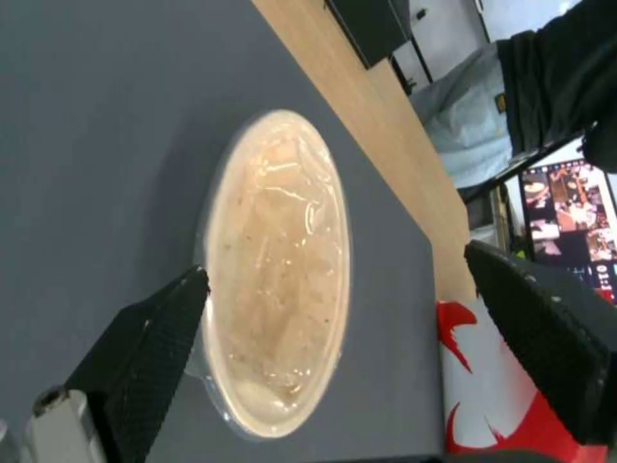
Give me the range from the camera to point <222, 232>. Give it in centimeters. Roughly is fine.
23
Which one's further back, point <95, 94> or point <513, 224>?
point <513, 224>
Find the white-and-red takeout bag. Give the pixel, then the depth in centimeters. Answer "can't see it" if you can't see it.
<489, 398>, 53 centimetres
